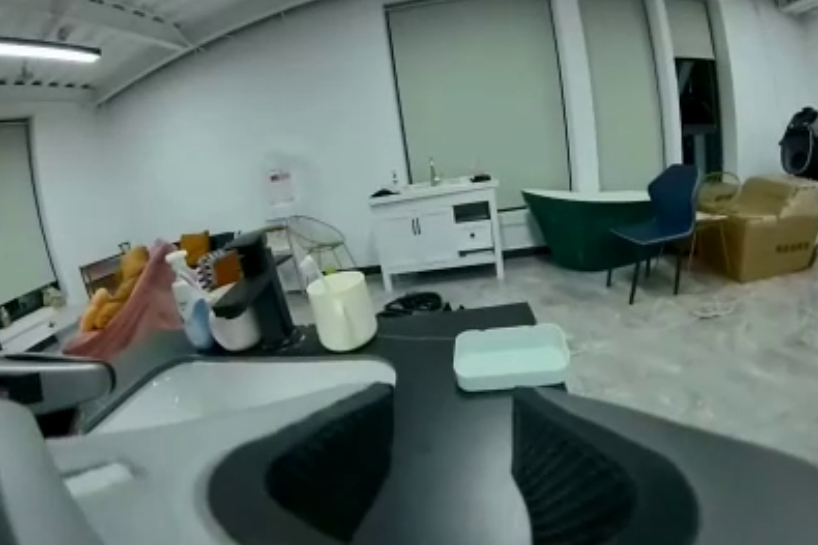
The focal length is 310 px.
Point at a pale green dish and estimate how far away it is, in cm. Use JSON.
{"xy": [512, 359], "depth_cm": 33.6}
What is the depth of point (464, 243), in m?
2.45
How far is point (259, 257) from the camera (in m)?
0.41
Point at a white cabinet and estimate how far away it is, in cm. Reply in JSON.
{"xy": [442, 228], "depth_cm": 243.3}
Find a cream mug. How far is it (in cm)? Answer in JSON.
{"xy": [342, 311], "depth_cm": 38.3}
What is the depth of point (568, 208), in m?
2.21
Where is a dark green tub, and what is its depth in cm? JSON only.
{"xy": [587, 216], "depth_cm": 215.7}
